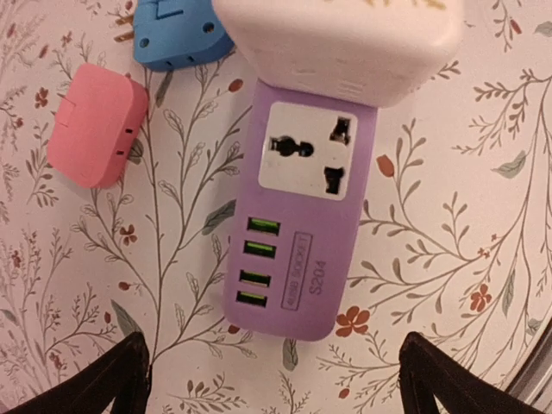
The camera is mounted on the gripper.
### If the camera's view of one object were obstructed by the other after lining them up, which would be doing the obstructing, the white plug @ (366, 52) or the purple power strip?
The white plug.

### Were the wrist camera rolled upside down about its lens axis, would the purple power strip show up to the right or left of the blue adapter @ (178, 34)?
Left.

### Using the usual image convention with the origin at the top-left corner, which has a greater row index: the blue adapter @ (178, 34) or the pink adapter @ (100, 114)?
The pink adapter.

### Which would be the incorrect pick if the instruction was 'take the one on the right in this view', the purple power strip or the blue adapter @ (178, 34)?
The blue adapter.

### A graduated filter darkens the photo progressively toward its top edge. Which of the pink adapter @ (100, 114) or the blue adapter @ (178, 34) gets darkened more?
The blue adapter.

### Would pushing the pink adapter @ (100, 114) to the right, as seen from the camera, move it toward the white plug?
Yes.

